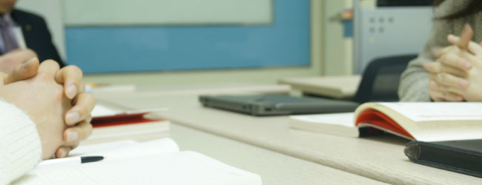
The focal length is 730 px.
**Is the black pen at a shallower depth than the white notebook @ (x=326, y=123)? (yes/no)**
yes

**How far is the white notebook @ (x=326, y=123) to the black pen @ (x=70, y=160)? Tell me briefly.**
Around 43.4 cm, point to point.

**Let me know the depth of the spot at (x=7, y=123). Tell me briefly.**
Roughly 90.2 cm.

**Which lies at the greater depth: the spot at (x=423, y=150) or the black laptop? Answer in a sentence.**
The black laptop sits farther back.

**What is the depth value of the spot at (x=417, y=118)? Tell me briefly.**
106.4 cm from the camera.

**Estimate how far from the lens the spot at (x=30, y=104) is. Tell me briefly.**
Maybe 102.6 cm.

